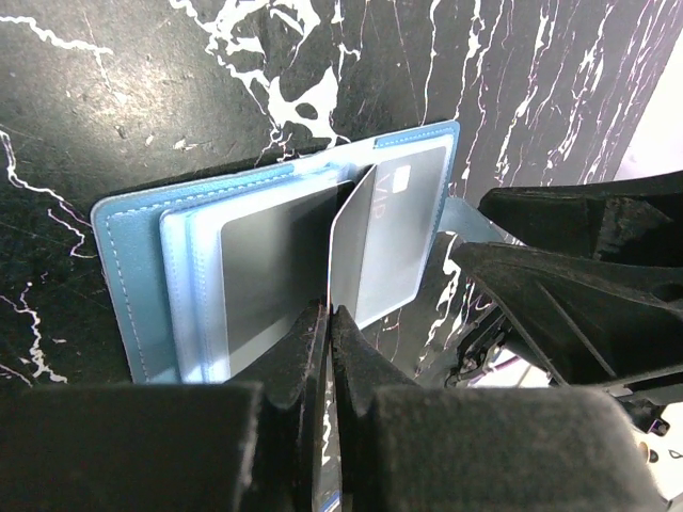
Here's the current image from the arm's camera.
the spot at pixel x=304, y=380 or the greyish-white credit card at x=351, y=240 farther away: The greyish-white credit card at x=351, y=240
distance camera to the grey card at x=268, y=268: 14.1 centimetres
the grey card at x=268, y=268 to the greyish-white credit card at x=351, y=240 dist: 3.7 centimetres
